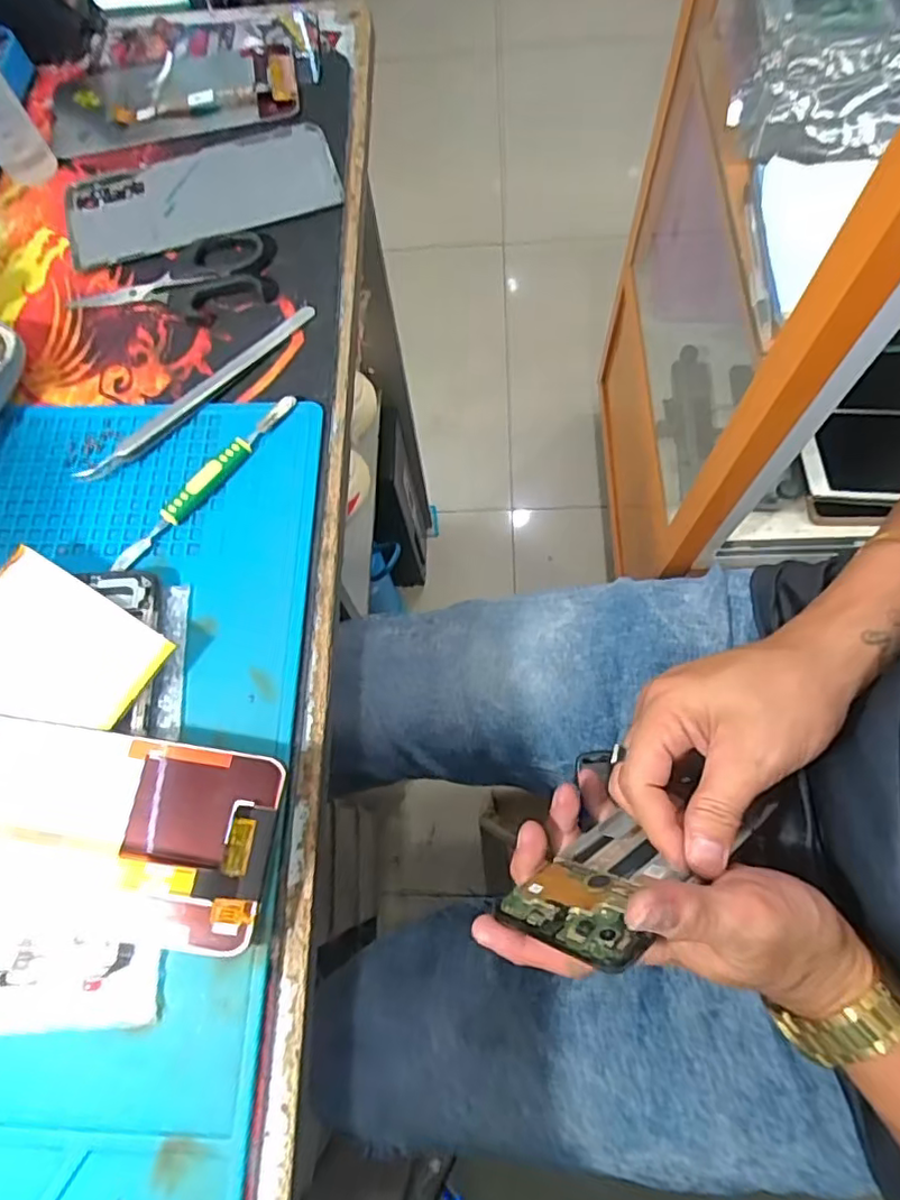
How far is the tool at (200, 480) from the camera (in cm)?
31.3
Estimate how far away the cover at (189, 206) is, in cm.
38.7
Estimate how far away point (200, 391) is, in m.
0.331
